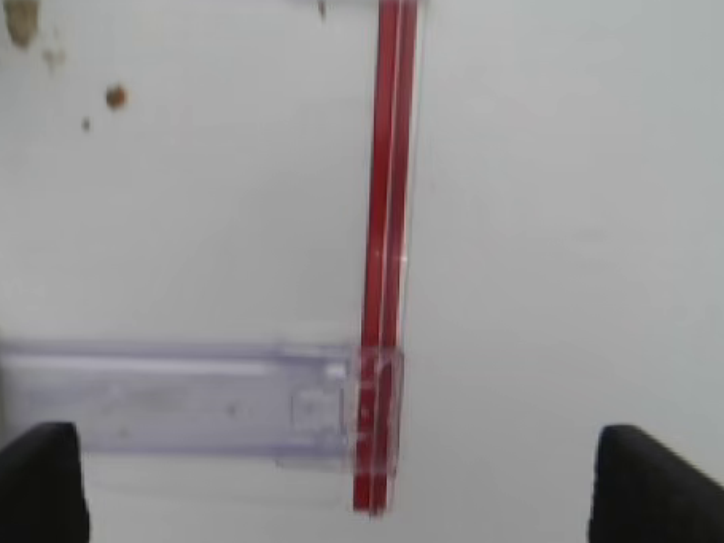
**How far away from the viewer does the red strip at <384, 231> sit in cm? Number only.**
21.7

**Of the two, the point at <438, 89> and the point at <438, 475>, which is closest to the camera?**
point at <438, 89>

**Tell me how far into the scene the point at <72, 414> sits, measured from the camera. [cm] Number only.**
22.8

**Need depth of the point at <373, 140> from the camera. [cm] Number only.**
20.9

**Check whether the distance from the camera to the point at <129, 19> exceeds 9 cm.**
yes

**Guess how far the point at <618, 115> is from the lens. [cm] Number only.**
21.1

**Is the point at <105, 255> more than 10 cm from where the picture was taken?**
yes

